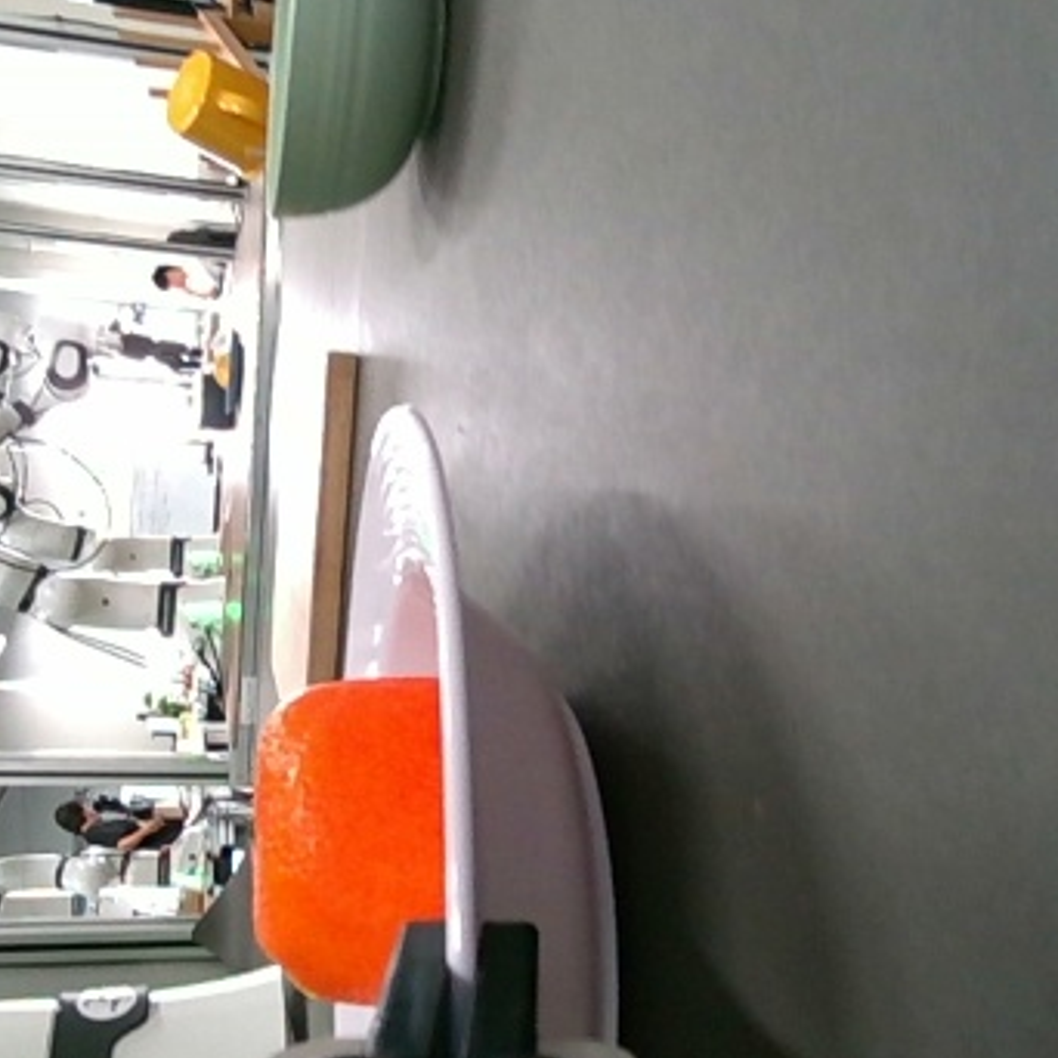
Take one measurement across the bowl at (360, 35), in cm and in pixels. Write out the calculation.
Physical size ≈ 5.9 cm
Edge pixels: (277, 30), (440, 44)
Size in pixels = √((440 − 277)² + (44 − 30)²) = 164 px
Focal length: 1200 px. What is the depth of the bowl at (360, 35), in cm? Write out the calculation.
Distance from the camera = focal length × physical size / size in pixels = 1200 × 5.9 / 164 = 43.2 cm
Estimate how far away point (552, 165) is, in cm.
28.4
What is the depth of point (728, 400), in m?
0.183
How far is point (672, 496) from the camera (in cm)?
20.2
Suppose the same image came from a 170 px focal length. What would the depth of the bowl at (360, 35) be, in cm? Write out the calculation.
Distance from the camera = focal length × physical size / size in pixels = 170 × 5.9 / 164 = 6.1 cm
